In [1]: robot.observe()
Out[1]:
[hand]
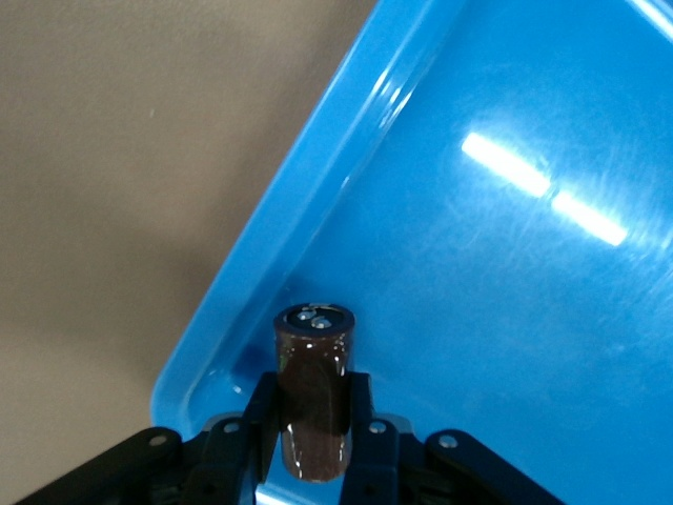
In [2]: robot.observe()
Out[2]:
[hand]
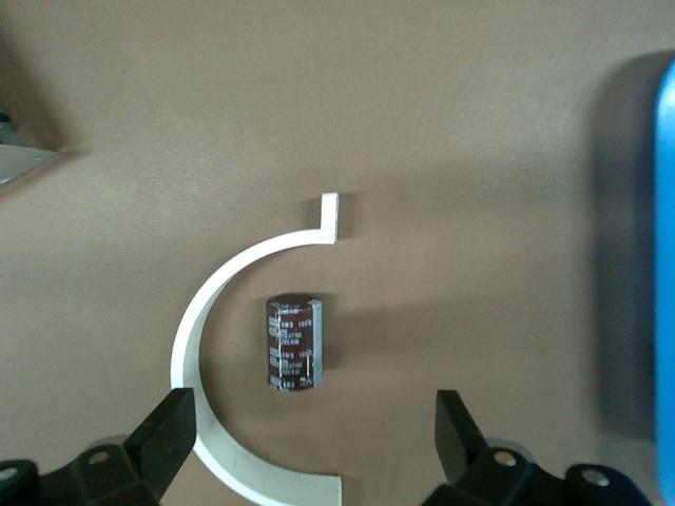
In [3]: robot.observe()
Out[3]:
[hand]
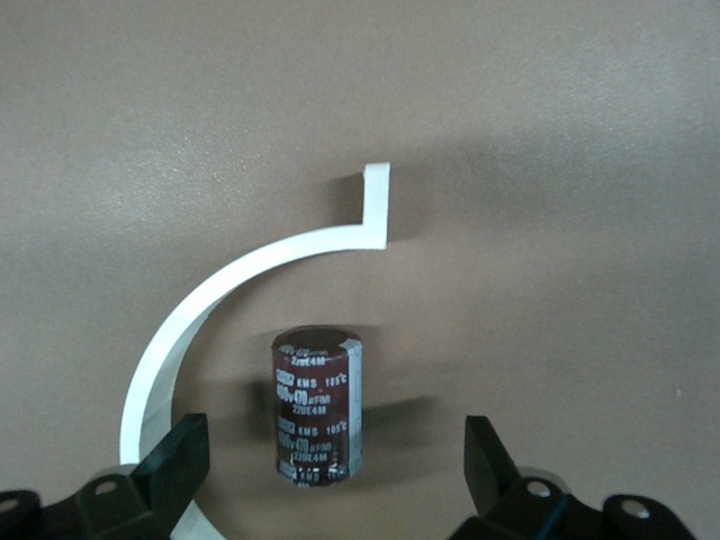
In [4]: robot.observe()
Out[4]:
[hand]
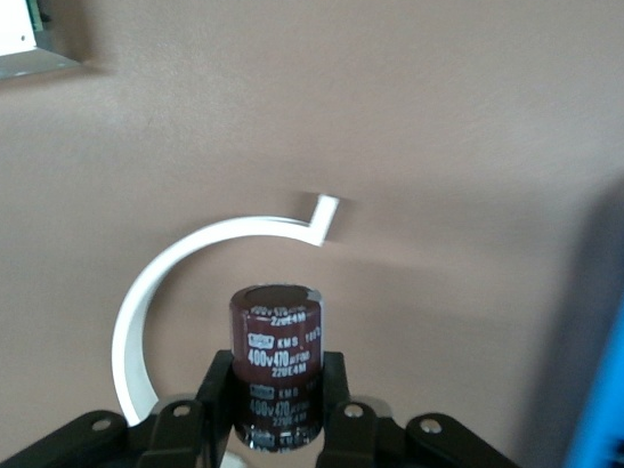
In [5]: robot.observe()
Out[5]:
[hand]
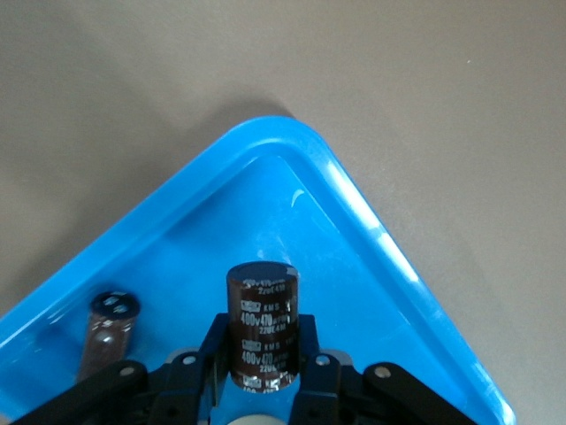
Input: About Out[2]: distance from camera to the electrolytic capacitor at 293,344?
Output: About 20.8 cm
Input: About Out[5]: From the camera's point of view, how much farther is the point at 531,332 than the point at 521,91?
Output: About 6.5 cm
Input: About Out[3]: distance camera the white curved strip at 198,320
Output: About 13.9 cm
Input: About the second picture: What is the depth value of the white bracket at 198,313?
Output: About 21.0 cm
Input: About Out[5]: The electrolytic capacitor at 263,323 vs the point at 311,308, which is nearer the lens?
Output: The electrolytic capacitor at 263,323
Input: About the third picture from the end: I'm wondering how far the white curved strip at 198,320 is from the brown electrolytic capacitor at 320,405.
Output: About 4.7 cm
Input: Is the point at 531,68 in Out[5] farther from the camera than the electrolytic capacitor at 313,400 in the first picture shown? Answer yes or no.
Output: Yes
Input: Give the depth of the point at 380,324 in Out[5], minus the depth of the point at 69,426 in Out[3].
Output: 9.0 cm
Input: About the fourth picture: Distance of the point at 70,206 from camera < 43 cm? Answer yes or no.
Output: Yes
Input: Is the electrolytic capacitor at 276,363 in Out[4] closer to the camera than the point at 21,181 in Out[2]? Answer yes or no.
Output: Yes
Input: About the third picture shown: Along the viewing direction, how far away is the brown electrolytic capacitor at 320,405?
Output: About 13.6 cm
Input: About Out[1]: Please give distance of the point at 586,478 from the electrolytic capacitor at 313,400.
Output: About 15.6 cm
